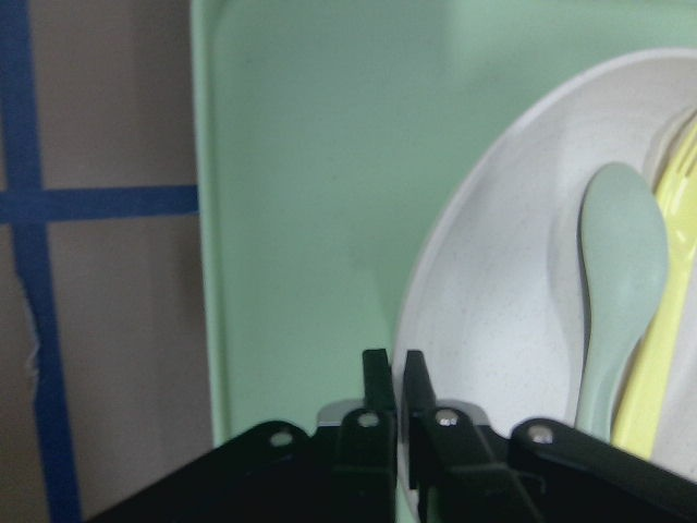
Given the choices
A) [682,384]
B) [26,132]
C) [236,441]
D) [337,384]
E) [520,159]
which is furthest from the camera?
[682,384]

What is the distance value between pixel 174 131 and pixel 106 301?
6.0 centimetres

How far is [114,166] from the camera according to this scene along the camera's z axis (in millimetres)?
161

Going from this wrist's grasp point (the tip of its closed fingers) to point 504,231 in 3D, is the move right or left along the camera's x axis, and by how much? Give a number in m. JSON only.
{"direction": "right", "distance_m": 0.042}

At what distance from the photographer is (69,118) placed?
155 millimetres

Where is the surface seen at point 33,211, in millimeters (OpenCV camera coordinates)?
(-99, -14, 155)

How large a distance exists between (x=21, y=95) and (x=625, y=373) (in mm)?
247

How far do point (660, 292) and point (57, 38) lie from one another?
0.767 feet

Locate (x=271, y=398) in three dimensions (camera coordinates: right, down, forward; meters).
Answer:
(-0.032, 0.052, 0.190)

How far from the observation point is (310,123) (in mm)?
179

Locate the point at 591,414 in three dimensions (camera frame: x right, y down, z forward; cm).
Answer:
(9.9, 6.6, 21.6)

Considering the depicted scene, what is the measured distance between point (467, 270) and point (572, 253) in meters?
0.053

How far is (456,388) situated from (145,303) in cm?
11.3

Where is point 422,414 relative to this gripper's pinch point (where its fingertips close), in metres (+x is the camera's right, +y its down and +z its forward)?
(0.004, -0.003, -0.041)

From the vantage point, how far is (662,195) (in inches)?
8.08

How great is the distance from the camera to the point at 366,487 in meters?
0.083

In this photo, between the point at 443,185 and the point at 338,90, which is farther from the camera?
the point at 443,185

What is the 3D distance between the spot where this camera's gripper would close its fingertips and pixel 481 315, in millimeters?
49

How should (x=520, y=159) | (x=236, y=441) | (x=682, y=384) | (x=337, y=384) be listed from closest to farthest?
(x=236, y=441)
(x=520, y=159)
(x=337, y=384)
(x=682, y=384)

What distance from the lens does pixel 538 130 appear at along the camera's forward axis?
6.78 inches

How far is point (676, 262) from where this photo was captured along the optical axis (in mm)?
209

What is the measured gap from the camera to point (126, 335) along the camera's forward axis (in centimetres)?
17.1

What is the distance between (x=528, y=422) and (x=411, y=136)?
11.6 centimetres

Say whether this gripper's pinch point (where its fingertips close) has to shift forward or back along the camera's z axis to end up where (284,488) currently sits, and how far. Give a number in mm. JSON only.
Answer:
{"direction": "back", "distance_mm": 55}

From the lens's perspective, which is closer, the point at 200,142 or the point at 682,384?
the point at 200,142

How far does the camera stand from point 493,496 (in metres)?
0.081

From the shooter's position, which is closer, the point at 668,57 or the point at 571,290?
the point at 668,57
